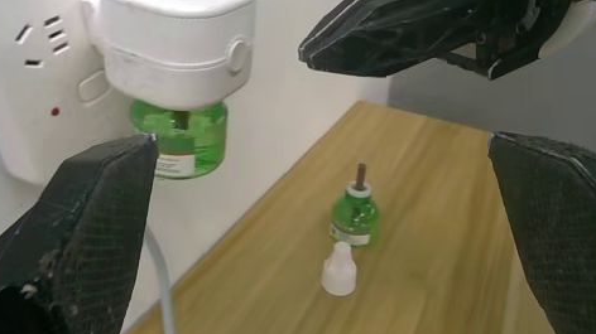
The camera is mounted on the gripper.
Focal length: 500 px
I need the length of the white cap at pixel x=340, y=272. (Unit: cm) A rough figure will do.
I'd put the white cap at pixel x=340, y=272 at 4cm.
